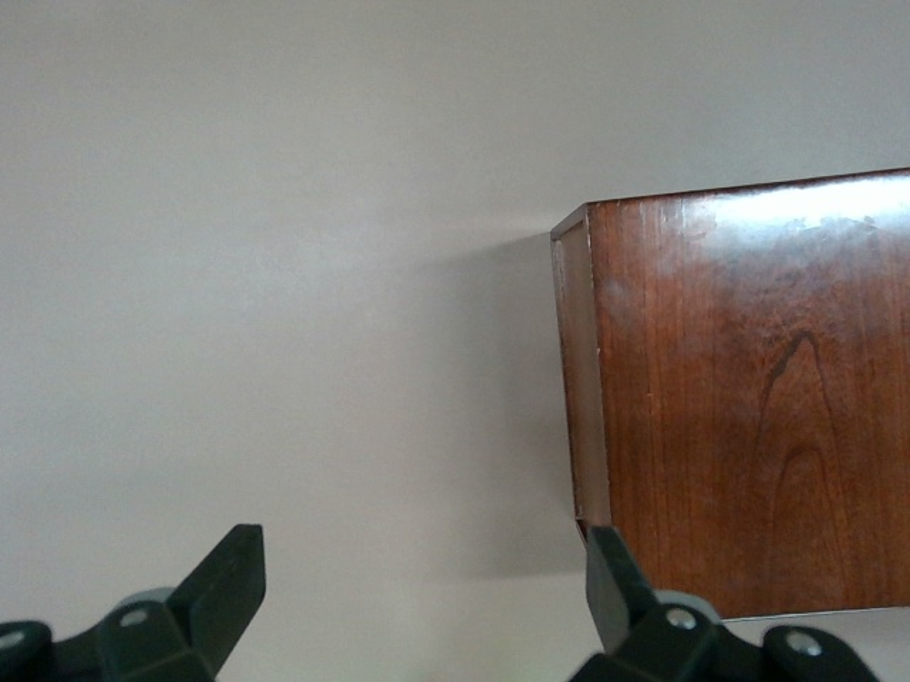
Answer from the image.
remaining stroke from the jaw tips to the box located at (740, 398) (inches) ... 10.3
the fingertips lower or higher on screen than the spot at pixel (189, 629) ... higher
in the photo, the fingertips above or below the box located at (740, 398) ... below
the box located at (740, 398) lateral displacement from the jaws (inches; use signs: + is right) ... 8.9
